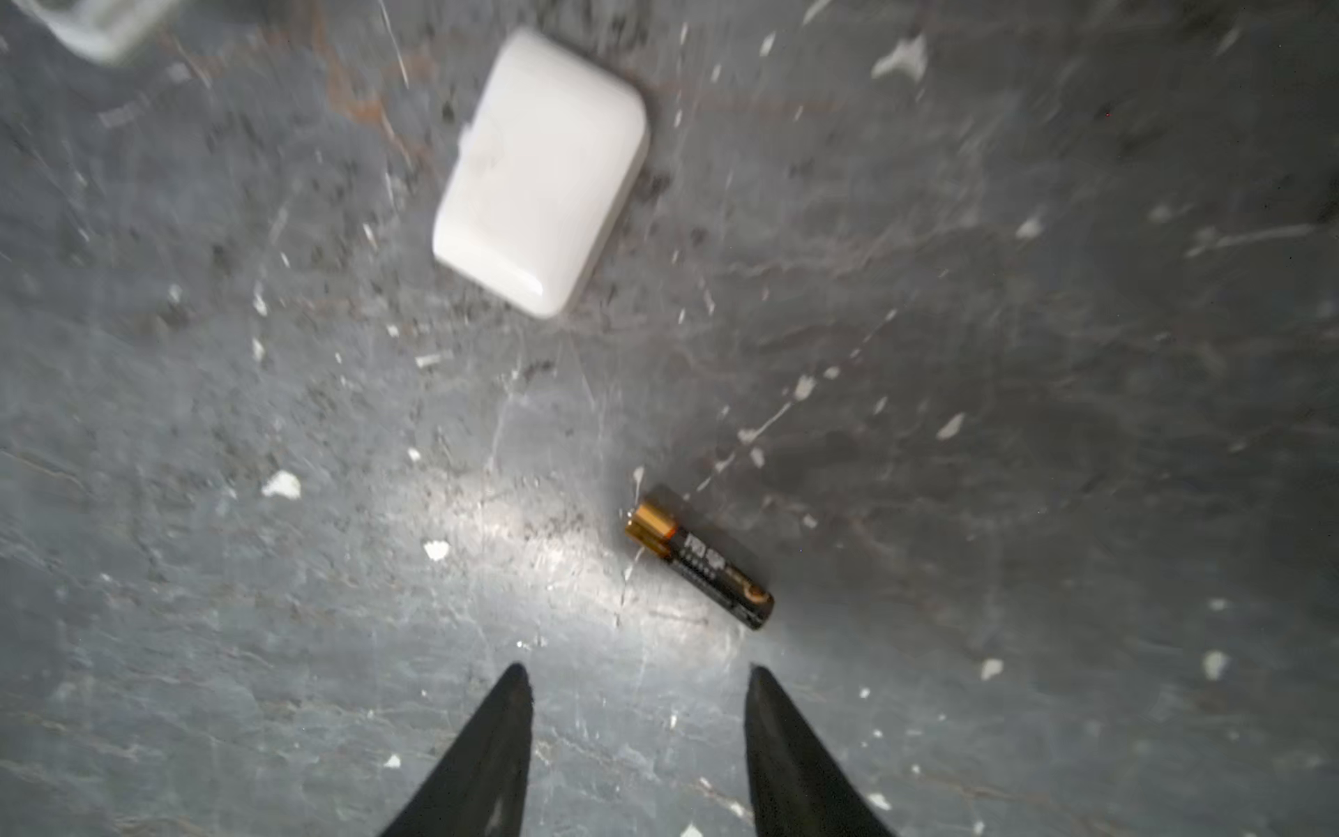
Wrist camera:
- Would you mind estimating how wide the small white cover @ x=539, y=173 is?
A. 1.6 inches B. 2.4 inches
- A
